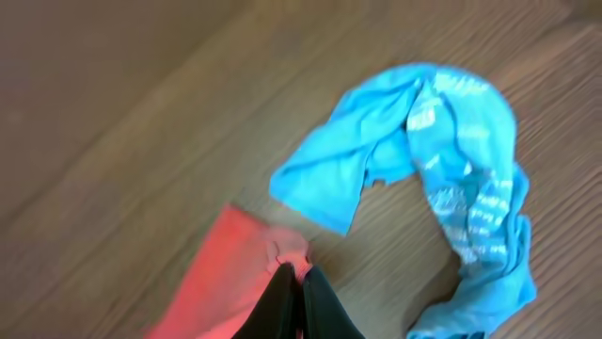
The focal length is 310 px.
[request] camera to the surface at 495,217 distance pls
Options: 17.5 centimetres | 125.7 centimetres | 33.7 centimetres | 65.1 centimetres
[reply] 33.7 centimetres
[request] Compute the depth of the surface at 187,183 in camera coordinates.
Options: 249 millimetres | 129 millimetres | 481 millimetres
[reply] 481 millimetres
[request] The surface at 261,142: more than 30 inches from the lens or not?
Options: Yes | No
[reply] No
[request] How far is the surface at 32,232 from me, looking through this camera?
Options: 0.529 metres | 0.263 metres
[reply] 0.529 metres
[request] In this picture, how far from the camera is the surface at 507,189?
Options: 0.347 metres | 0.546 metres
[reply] 0.347 metres
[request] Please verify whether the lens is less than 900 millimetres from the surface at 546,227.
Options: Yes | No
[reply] Yes
